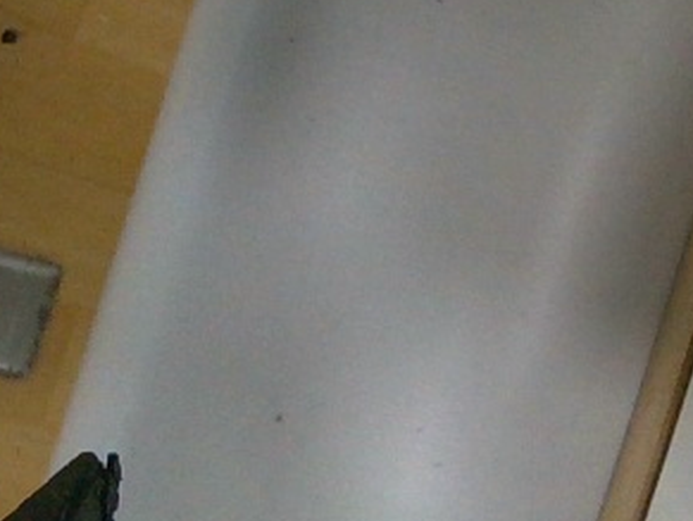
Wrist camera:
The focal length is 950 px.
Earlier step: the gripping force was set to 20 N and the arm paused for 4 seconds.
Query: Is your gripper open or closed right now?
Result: Can't tell from this view
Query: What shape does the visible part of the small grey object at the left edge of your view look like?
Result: Roughly rectangular, with rounded corners
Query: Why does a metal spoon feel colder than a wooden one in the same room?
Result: Metal conducts heat away from your hand faster than wood does.
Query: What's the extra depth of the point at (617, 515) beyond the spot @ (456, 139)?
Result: 3.6 centimetres.
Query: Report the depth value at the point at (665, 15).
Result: 25.5 centimetres.
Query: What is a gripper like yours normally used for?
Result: Grasping and holding objects
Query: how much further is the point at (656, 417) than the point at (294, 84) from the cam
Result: 5.7 centimetres.
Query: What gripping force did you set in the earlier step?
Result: The gripping force was set to 20 N.
